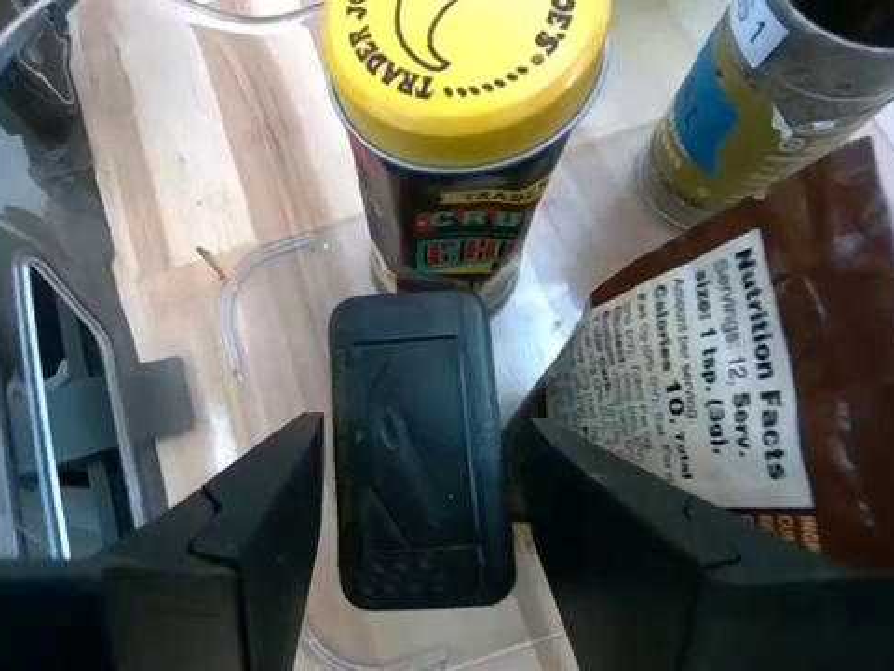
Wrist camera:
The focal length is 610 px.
Q1. Which word, right or left, makes 'the brown packet @ (714, 403) is not to the ___ of the gripper' false from the camera's view?
Options: left | right
A1. right

Q2. To grab the brown packet @ (714, 403) from the side while staying clear of the yellow-lidded jar @ (466, 112), approach from its right or left side, camera's view?
Options: right | left
A2. right

